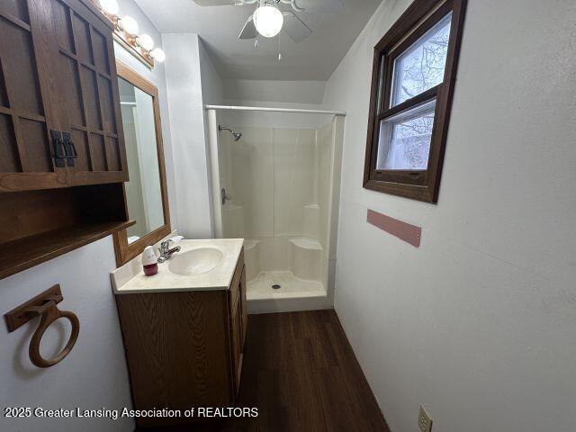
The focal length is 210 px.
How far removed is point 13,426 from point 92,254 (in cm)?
52

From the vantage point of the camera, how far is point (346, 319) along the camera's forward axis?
5.98 feet

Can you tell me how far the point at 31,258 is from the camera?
1.79ft

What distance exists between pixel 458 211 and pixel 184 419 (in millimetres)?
1731

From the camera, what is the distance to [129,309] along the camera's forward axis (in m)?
1.03

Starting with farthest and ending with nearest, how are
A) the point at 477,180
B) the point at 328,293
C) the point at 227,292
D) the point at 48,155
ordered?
the point at 328,293 > the point at 227,292 > the point at 477,180 > the point at 48,155

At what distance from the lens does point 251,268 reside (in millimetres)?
2545

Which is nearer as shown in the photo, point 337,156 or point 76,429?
point 76,429

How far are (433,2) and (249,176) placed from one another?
2.11 m

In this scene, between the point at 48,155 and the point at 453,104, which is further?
the point at 453,104

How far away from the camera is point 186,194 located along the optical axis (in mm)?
1690

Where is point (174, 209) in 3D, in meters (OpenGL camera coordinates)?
(-0.91, 0.05, -1.65)

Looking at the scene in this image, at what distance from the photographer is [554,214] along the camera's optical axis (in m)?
0.48

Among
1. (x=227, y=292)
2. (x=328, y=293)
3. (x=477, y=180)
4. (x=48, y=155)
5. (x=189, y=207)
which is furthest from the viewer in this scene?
(x=328, y=293)

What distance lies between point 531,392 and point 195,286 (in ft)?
3.93

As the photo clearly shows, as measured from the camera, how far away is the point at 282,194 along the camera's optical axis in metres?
2.71

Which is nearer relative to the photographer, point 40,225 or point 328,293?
point 40,225

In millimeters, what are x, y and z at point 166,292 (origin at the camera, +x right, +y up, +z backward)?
(-607, -383, -1023)

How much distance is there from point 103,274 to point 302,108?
2543 mm

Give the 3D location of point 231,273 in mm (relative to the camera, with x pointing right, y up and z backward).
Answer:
(-314, -319, -1147)

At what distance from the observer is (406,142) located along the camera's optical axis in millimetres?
1148

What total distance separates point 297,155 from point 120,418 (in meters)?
2.59

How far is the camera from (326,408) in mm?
1287
